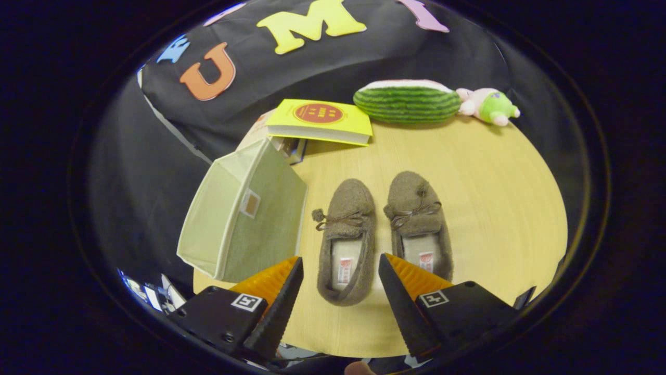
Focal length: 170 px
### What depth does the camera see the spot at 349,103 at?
59.0 centimetres.

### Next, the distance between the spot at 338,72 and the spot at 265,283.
69.9 centimetres.

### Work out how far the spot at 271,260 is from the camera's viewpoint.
24.3 centimetres.

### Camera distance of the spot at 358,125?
41.1 centimetres.

